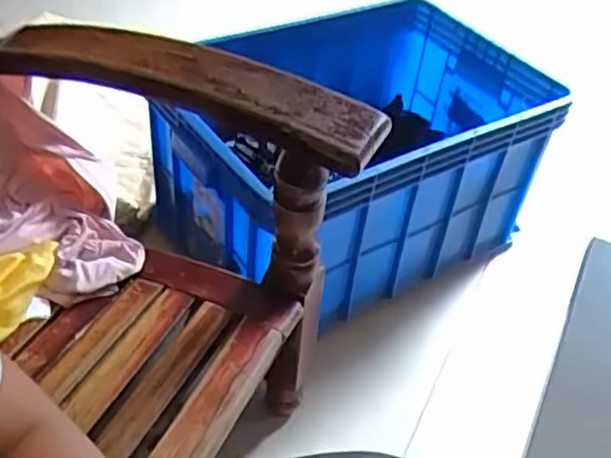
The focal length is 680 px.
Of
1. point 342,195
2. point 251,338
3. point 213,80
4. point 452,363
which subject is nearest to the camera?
point 213,80

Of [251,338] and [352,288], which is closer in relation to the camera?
[251,338]

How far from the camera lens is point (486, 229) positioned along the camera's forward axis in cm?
121.4

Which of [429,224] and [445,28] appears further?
[445,28]

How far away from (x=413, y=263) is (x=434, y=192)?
159 millimetres

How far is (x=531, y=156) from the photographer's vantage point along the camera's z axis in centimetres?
115.6

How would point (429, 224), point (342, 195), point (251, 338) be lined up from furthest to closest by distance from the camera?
point (429, 224), point (342, 195), point (251, 338)

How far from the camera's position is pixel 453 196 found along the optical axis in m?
1.084

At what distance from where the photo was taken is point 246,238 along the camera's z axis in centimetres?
97.4

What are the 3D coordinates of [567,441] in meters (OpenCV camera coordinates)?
(0.137, 0.111, 0.352)

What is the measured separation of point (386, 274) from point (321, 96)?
1.766 ft

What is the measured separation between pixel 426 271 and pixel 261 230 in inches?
16.09

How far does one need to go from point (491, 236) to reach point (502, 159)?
19.5cm

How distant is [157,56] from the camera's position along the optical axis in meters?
0.683

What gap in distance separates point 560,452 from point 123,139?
133.2 cm

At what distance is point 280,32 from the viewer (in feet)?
4.310

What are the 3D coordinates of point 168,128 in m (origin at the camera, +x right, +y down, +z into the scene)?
(-0.206, -0.150, 1.039)

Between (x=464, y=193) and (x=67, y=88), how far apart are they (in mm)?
934

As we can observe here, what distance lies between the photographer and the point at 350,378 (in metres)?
1.169

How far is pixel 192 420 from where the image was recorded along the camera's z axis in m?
0.634

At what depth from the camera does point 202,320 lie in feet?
2.395

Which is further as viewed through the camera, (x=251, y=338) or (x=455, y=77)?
(x=455, y=77)

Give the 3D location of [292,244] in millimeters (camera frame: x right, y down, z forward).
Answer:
(-13, 17, 714)
